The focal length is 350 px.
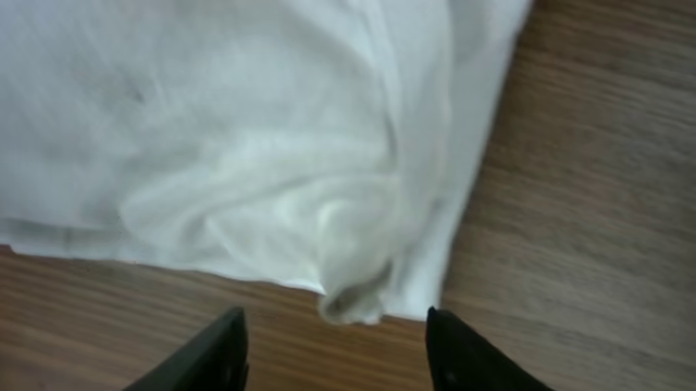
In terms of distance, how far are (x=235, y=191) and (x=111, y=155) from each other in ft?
0.185

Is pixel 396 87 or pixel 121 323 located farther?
pixel 121 323

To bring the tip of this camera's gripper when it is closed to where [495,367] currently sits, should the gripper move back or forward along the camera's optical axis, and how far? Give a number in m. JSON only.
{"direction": "back", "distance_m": 0.033}

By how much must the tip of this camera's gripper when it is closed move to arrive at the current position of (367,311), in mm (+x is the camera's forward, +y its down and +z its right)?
(68, 19, 11)

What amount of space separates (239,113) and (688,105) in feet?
0.489

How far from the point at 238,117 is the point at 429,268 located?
98mm

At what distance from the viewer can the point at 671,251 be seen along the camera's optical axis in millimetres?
130

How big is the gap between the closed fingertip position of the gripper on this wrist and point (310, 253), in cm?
6.2

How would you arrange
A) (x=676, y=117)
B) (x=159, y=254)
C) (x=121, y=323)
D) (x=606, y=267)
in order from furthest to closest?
(x=121, y=323) > (x=159, y=254) > (x=606, y=267) > (x=676, y=117)

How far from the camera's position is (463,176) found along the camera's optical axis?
130 mm

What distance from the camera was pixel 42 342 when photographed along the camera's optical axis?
21.3cm

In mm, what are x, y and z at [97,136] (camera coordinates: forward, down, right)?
(147, -24, -104)

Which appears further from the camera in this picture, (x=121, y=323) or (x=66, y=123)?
(x=121, y=323)

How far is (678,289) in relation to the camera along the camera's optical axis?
136 millimetres

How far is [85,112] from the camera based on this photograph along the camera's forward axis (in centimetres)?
14.3

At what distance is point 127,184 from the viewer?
6.09 inches

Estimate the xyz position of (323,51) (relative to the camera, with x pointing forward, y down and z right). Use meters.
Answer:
(0.119, -0.048, -0.007)

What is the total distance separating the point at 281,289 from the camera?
16.7cm

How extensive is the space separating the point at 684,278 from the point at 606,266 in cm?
2.8

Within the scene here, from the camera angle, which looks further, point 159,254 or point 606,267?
point 159,254

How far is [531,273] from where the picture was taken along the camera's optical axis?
0.466 ft

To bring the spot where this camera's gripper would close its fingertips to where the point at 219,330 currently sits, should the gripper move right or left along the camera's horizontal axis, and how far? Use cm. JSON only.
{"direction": "left", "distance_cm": 2.7}

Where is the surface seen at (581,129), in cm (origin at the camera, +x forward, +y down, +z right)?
(11.7, -2.2, 7.9)

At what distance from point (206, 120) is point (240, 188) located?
0.030m

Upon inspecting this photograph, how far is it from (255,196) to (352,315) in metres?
0.072

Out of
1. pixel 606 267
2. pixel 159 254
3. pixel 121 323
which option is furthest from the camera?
pixel 121 323

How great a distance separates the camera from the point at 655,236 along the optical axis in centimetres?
12.8
